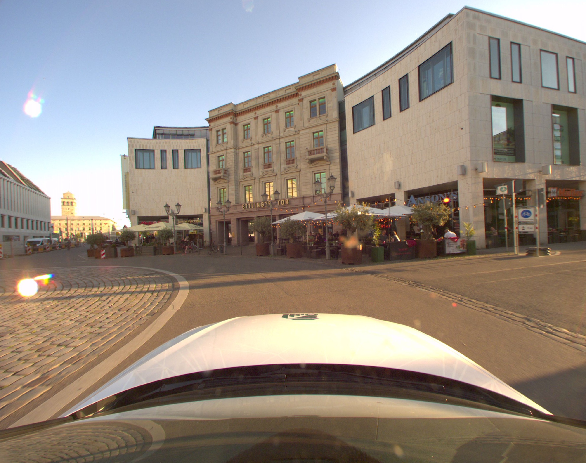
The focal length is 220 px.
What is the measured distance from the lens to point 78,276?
8958mm

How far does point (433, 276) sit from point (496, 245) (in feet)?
33.4

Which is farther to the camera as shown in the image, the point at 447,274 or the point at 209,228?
the point at 209,228

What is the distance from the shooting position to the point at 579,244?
13098mm

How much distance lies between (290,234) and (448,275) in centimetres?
834

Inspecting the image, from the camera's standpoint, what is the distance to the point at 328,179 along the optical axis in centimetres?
1142

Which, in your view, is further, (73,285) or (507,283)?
(73,285)

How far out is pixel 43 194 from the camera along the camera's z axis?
5355 cm

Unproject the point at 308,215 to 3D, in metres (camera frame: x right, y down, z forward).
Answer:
(0.71, -0.91, 13.97)

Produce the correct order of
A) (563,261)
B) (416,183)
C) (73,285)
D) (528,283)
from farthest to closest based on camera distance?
(416,183) → (563,261) → (73,285) → (528,283)

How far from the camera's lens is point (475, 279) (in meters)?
6.01

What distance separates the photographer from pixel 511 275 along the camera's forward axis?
6218 mm

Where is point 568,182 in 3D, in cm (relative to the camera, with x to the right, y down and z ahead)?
(2010, -348, 1622)

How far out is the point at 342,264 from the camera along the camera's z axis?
1001 cm

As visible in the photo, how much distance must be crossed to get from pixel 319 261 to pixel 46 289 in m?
9.84

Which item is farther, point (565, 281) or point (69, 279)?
point (69, 279)

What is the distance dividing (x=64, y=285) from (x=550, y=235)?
25387 mm

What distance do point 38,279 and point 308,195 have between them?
1844cm

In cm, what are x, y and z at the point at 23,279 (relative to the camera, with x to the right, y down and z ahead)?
(-1051, 186, 842)

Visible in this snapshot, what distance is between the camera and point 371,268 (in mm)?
8741

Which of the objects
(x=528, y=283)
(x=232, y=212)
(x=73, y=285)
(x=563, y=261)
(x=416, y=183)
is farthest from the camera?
(x=232, y=212)

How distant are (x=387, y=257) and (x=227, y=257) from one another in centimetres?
1072

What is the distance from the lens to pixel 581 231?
15.2 m
